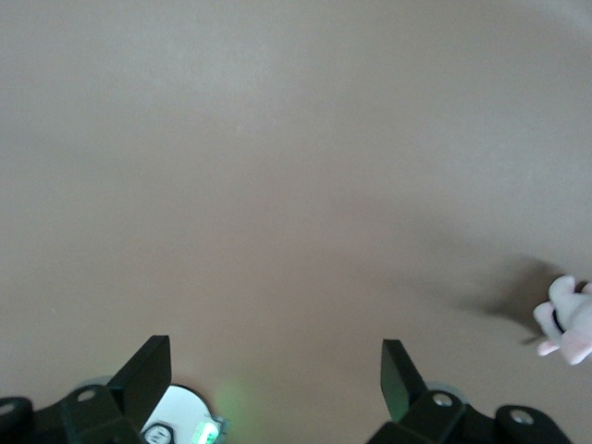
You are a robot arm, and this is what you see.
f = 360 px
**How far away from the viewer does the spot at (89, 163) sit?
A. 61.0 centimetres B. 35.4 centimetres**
A

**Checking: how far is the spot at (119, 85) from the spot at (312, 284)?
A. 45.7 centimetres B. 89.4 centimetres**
A

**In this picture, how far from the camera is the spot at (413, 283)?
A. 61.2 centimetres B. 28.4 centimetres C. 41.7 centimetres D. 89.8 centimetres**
A

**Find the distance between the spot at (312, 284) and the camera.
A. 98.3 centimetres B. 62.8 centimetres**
B

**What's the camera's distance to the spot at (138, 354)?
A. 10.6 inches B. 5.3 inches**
B

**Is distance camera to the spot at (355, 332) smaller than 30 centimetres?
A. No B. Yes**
A

